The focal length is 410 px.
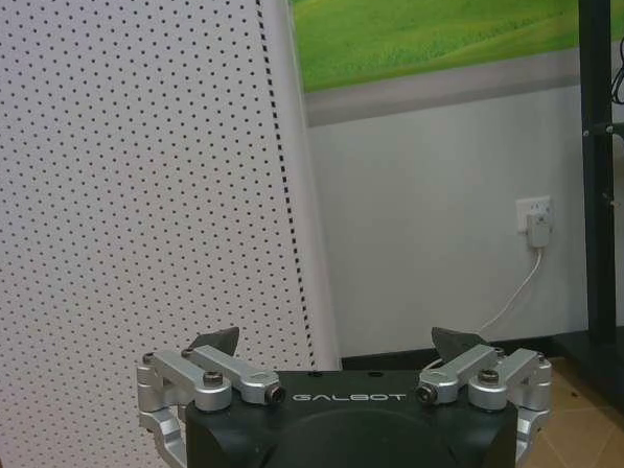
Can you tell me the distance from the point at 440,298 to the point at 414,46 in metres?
0.639

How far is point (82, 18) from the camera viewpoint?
526 mm

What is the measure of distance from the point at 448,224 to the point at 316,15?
61.1 cm

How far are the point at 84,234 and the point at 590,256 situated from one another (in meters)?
1.013

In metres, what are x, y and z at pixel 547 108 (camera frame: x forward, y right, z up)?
(0.987, 0.571, 0.306)

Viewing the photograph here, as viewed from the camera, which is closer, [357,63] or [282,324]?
[282,324]

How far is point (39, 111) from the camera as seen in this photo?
0.550 metres

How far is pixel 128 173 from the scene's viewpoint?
555 millimetres

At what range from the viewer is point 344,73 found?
1011 millimetres

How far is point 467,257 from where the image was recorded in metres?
1.062

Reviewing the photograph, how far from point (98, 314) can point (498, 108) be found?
37.88 inches

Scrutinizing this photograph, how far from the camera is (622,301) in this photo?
1042 millimetres

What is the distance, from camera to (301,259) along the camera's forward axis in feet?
1.849

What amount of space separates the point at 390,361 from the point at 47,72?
3.226 ft

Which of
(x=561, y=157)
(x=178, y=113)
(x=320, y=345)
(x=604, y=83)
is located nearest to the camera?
(x=178, y=113)

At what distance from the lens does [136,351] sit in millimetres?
598

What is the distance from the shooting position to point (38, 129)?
55.4 cm

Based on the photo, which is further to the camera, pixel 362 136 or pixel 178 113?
pixel 362 136

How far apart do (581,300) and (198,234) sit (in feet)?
3.302

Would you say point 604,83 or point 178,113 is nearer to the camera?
point 178,113

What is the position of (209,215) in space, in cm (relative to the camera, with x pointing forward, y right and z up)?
(55.7, -13.8, 2.4)

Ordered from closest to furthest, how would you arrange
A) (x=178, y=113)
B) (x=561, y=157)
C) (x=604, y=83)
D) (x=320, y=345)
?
(x=178, y=113) → (x=320, y=345) → (x=604, y=83) → (x=561, y=157)

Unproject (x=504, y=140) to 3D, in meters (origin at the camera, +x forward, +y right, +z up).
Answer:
(1.007, 0.475, 0.231)
